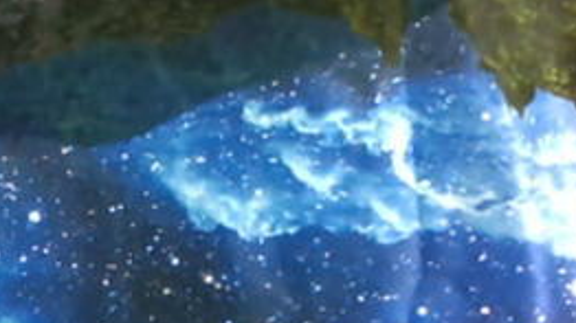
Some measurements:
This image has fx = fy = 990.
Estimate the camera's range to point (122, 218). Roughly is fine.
37 cm
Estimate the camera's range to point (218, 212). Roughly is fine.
38 cm
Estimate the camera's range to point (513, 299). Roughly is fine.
39 cm
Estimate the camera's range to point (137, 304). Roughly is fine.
38 cm
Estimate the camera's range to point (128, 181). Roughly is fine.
37 cm
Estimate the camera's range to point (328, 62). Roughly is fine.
37 cm
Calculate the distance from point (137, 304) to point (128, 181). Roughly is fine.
5 cm
